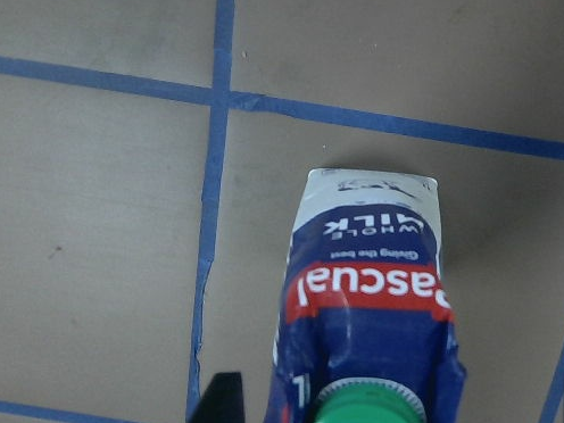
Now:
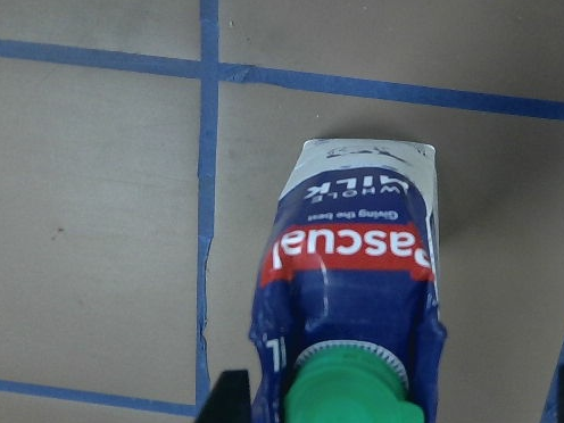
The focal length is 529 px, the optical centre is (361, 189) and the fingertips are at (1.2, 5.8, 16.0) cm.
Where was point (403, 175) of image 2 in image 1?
[417, 213]
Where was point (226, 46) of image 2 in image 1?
[238, 75]
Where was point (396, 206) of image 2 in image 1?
[415, 246]
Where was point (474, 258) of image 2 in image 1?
[470, 289]
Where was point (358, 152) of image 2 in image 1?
[369, 187]
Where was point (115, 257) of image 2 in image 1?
[113, 278]
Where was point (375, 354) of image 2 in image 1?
[395, 392]
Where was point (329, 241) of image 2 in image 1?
[353, 280]
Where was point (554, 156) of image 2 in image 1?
[551, 193]
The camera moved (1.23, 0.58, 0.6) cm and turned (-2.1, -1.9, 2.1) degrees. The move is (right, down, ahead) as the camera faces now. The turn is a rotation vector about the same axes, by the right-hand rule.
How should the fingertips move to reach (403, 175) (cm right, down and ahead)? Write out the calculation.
Match in image 1: (417, 213)
Lens distortion: small
Corrected for the turn = (417, 213) rotated by (2.1, 1.9, -2.1) degrees = (435, 191)
Disparity in x = 435 - 403 = 32 px
Pixels from centre = 435 - 361 = 74 px
Depth = (focal length · move right - pixels from centre · move ahead) / disparity = (529 · 1.23 - 74 · 0.6) / 32 = (650.67 - 44.4) / 32 = 606.27 / 32 = 18.9 cm
Right of the camera = (x - centre x) · depth / focal length = (403 - 361) · 18.9 / 529 = 1.5 cm
Down from the camera = (y - centre y) · depth / focal length = (175 - 189) · 18.9 / 529 = -0.5 cm
Offset = (right, down, depth) - fingertips = (1.5, -0.5, 18.9) - (1.2, 5.8, 16.0) = (0.3, -6.3, 2.9) cm
Between the fingers? no
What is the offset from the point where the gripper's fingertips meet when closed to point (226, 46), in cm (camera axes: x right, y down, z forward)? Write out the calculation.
Match in image 1: (238, 75)
Lens distortion: small
Corrected for the turn = (238, 75) rotated by (2.1, 1.9, -2.1) degrees = (251, 60)
Disparity in x = 251 - 226 = 25 px
Pixels from centre = 251 - 361 = -110 px
Depth = (focal length · move right - pixels from centre · move ahead) / disparity = (529 · 1.23 - (-110) · 0.6) / 25 = (650.67 - (-66)) / 25 = 716.67 / 25 = 28.7 cm
Right of the camera = (x - centre x) · depth / focal length = (226 - 361) · 28.7 / 529 = -7.3 cm
Down from the camera = (y - centre y) · depth / focal length = (46 - 189) · 28.7 / 529 = -7.8 cm
Offset = (right, down, depth) - fingertips = (-7.3, -7.8, 28.7) - (1.2, 5.8, 16.0) = (-8.5, -13.6, 12.7) cm
Between the fingers? no
